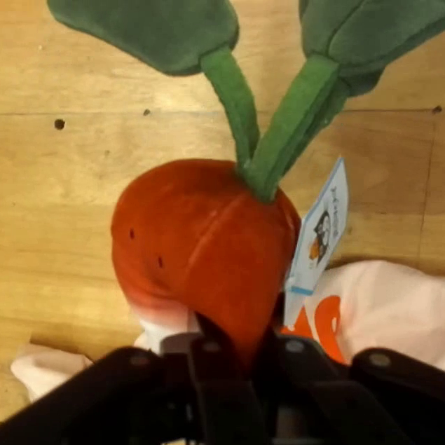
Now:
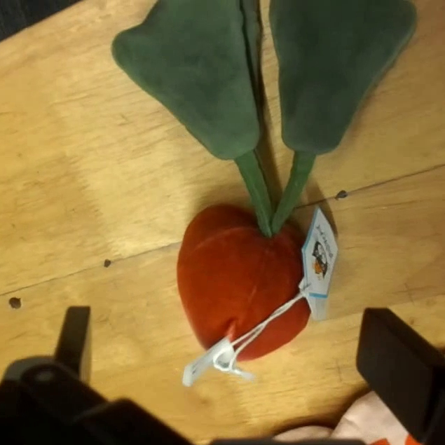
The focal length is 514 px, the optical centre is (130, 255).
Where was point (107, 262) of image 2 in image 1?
[146, 111]
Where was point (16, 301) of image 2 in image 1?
[60, 123]
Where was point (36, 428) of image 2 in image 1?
on the gripper
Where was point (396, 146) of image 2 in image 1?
[383, 86]
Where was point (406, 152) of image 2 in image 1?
[388, 92]
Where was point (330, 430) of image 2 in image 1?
hidden
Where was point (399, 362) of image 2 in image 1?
on the gripper
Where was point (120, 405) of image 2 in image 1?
on the gripper
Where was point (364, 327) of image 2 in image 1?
on the gripper
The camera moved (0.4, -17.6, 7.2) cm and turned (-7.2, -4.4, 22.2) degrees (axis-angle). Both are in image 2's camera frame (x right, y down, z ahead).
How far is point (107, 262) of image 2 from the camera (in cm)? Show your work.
Match in image 1: (146, 111)
Lens distortion: small
Corrected for the turn = (146, 111) rotated by (7.2, 4.4, -22.2) degrees = (115, 37)
Parallax in y = 37 - 262 = -225 px
Pixels from centre = 37 - 255 = -218 px
Depth = (focal length * move down - pixels from centre * move ahead) / parallax = (514 * (-17.6) - (-218) * 7.2) / (-225) = (-9046.4 - (-1569.6)) / (-225) = -7476.8 / (-225) = 33.2 cm
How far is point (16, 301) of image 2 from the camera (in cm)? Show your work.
Match in image 1: (60, 123)
Lens distortion: small
Corrected for the turn = (60, 123) rotated by (7.2, 4.4, -22.2) degrees = (39, 85)
Parallax in y = 85 - 301 = -216 px
Pixels from centre = 85 - 255 = -170 px
Depth = (focal length * move down - pixels from centre * move ahead) / parallax = (514 * (-17.6) - (-170) * 7.2) / (-216) = (-9046.4 - (-1224)) / (-216) = -7822.4 / (-216) = 36.2 cm
